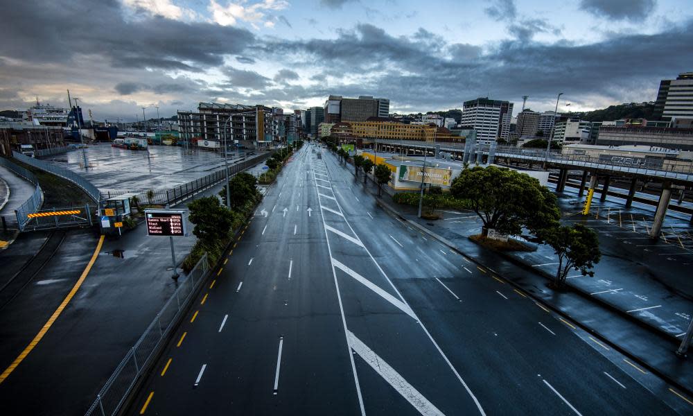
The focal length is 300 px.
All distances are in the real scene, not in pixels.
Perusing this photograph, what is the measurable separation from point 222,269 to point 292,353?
35.1 feet

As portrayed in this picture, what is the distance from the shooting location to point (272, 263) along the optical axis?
22969 millimetres

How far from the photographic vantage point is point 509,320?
1677 cm

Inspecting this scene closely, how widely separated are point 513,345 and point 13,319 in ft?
81.7

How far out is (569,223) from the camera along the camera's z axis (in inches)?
1521

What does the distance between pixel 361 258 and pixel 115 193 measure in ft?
129

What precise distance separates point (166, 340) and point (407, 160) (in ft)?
179

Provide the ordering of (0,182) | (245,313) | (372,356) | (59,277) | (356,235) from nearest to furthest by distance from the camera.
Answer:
(372,356) → (245,313) → (59,277) → (356,235) → (0,182)

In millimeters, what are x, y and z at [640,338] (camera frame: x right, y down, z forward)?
(15570, 6877, 15805)

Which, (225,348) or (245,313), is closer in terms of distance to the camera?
(225,348)

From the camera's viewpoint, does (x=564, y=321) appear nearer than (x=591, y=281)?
Yes

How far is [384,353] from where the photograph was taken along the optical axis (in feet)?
45.0

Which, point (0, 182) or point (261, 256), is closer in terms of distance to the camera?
point (261, 256)

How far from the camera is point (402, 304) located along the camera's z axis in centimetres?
1786

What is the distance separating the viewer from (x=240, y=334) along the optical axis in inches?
574

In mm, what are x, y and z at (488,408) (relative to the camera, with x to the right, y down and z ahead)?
(5250, 7432, 11062)

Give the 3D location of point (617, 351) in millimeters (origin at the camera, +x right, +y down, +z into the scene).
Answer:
(13373, 7088, 14719)

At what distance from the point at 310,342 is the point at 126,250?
61.4ft

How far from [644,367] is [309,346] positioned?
1541 cm

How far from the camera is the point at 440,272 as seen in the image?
2248cm

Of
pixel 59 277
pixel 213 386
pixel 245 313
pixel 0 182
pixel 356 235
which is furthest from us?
pixel 0 182

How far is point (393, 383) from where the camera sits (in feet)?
39.5

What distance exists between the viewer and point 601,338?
51.1 feet
